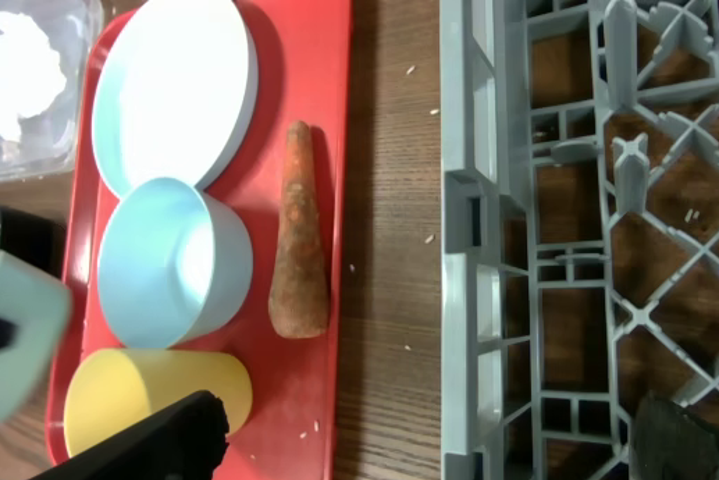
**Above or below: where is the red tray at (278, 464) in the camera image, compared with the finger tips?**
Below

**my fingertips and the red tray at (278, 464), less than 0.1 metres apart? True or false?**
False

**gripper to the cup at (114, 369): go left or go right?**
Left

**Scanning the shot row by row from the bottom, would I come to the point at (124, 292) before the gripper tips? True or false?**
False

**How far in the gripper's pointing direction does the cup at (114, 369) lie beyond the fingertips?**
14.2 centimetres

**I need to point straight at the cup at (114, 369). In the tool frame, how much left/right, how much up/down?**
18.9 centimetres left / 10.6 centimetres down

